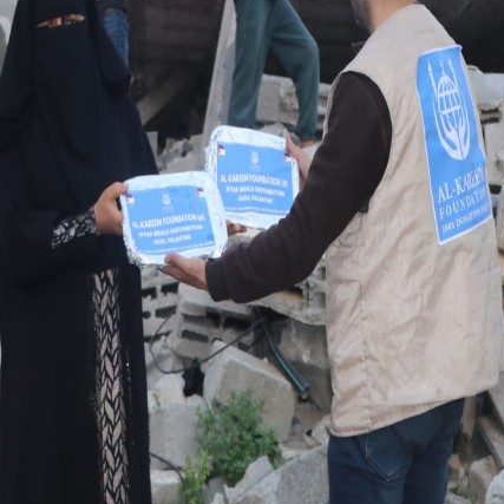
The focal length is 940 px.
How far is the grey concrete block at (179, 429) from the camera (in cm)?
409.0
